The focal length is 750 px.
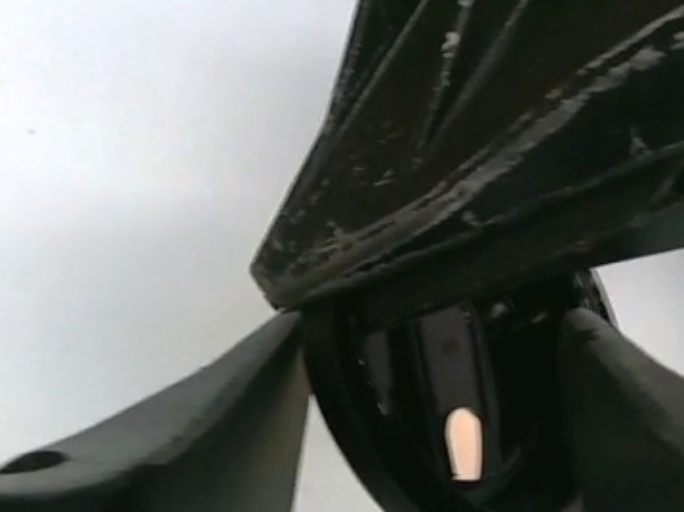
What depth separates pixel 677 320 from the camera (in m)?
0.44

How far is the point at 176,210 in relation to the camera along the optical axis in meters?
0.34

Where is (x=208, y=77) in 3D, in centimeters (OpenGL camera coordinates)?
(-6.0, 8.2, -34.8)

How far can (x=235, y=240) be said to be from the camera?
1.159ft

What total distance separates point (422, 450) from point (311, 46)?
0.27 metres

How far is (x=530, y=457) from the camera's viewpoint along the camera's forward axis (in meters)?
0.16

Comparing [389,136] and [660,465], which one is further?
[389,136]

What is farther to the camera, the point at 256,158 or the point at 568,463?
the point at 256,158

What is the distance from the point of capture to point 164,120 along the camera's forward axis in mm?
343

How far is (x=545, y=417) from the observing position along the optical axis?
0.16 m

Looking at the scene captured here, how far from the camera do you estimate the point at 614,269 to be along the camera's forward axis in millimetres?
426

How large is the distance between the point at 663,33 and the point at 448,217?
3.8 centimetres

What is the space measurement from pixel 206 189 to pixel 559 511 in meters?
0.24

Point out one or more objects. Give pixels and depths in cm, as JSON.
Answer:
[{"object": "round black lid", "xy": [481, 507], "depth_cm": 13.8}]

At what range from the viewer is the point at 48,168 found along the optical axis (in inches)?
12.92

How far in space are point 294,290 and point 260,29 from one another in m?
0.26

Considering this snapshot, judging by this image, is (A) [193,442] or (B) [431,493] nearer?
(A) [193,442]

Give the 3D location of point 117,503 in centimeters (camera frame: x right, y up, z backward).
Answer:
(-1.9, -2.1, -6.5)
